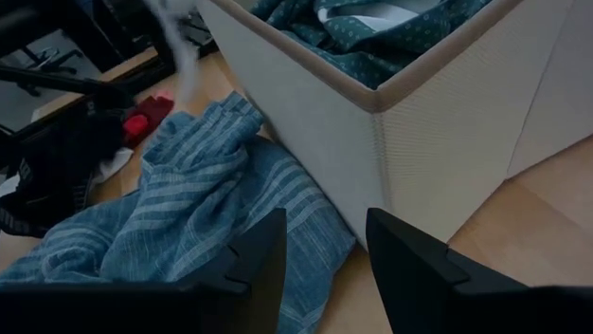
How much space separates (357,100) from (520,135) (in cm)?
18.3

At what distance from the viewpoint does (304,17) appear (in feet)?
0.834

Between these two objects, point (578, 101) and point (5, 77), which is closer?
point (578, 101)

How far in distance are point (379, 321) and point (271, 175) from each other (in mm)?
160

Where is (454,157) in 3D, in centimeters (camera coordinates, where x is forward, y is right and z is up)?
(16.8, 8.7, 0.5)

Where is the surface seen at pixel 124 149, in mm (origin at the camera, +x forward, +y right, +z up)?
(491, -275, 28)

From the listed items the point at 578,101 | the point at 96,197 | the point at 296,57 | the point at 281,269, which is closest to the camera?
the point at 281,269

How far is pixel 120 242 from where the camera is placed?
0.858 ft

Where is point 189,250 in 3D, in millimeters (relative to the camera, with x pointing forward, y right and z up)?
(244, -85, -67)

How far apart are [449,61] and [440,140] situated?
0.139 feet

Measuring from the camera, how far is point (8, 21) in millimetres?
801

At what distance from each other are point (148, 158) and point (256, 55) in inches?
6.83

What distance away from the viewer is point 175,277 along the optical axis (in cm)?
23.9

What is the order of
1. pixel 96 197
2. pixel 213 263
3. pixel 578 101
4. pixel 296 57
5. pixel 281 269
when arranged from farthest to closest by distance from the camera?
pixel 96 197 → pixel 578 101 → pixel 296 57 → pixel 281 269 → pixel 213 263

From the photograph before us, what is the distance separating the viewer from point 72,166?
0.460 metres

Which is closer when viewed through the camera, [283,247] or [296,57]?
[283,247]

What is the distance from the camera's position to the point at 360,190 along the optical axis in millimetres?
174

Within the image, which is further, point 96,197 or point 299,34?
point 96,197

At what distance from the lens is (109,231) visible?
12.90 inches

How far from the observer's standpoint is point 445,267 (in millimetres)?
64

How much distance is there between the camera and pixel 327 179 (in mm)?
236

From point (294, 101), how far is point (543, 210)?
9.30 inches

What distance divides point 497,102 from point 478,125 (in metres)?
0.016
